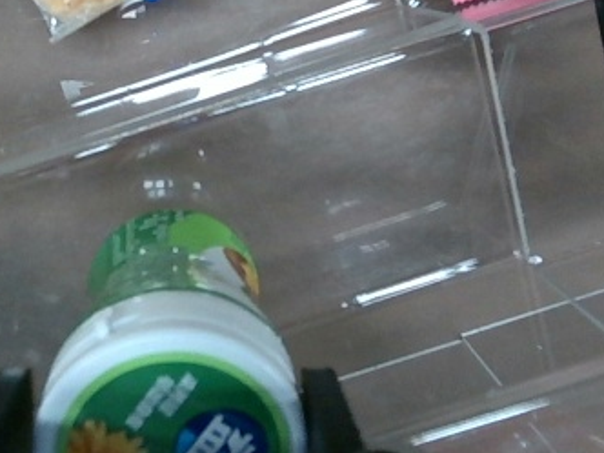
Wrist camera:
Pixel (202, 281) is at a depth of 0.16 m.
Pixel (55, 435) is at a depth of 0.13 m.
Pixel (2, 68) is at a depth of 0.27 m.
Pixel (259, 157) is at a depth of 0.29 m.
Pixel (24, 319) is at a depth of 0.29 m.
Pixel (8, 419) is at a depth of 0.13 m.
